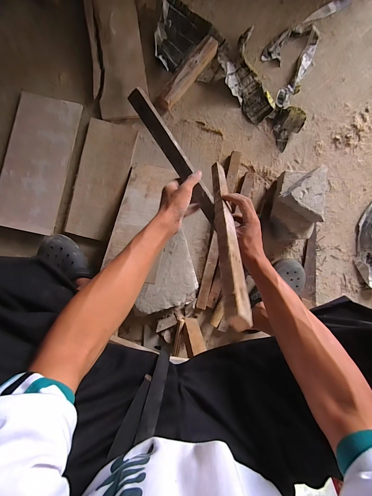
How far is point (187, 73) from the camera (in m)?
0.685
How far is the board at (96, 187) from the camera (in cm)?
69.6
